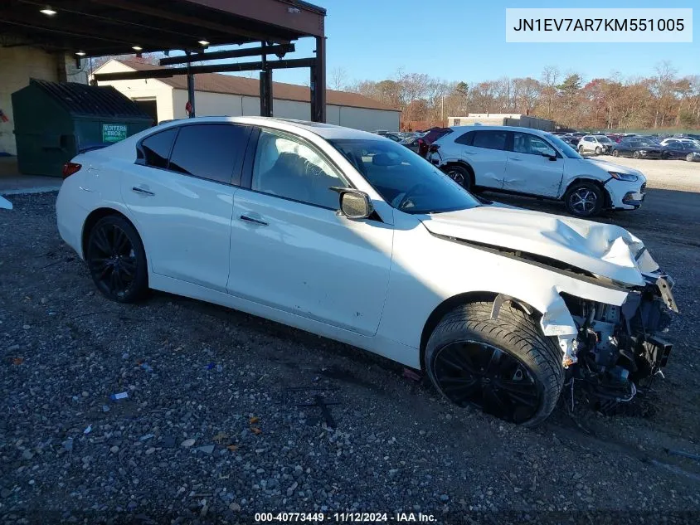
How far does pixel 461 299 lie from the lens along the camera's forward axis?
3.13 metres

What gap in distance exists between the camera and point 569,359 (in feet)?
9.33

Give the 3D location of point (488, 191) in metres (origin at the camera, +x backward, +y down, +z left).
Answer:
(-12.44, -1.64, -3.18)

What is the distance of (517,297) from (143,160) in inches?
125

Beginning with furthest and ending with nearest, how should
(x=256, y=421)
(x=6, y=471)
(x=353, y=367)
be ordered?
1. (x=353, y=367)
2. (x=256, y=421)
3. (x=6, y=471)

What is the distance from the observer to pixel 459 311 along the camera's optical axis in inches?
123

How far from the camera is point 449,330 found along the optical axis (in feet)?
10.0

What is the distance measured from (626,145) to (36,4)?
39744 millimetres

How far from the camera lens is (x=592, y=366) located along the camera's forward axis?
3.06 meters

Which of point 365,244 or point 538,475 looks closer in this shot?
point 538,475

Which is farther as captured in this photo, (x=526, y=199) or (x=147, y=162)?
(x=526, y=199)

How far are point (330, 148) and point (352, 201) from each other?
592mm

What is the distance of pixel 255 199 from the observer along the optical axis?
373 cm

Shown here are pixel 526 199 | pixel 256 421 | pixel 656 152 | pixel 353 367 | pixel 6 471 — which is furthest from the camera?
pixel 656 152

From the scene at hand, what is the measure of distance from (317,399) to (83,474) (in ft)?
4.33

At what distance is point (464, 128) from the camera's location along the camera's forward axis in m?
12.5

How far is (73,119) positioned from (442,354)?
10514 millimetres

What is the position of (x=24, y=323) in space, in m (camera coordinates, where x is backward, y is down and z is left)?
(-4.19, 0.48, 2.53)

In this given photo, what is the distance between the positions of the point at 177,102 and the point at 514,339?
41909mm

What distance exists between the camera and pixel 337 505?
2.47 m

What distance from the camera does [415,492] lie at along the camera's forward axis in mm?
2580

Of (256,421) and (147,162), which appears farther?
(147,162)

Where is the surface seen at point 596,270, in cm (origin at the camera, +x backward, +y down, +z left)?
(-288, 4, -131)
